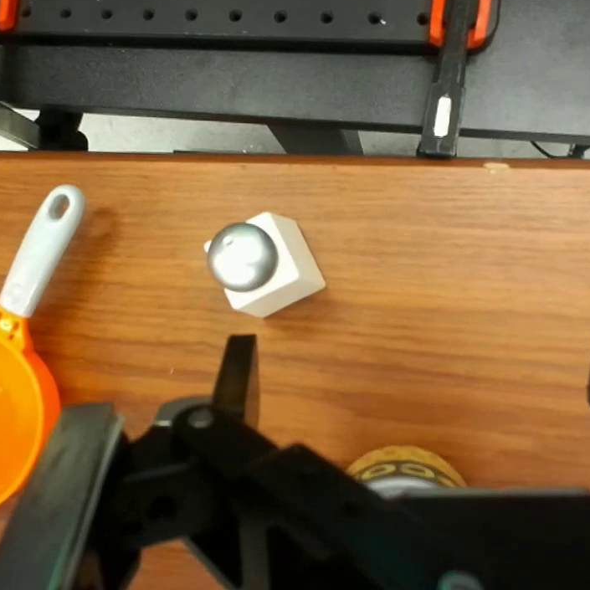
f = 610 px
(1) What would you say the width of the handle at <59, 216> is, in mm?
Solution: The handle at <59, 216> is approximately 19 mm in width.
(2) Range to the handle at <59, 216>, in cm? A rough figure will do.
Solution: The handle at <59, 216> sits 29 cm from the camera.
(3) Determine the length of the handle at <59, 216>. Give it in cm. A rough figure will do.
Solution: The length of the handle at <59, 216> is about 7 cm.
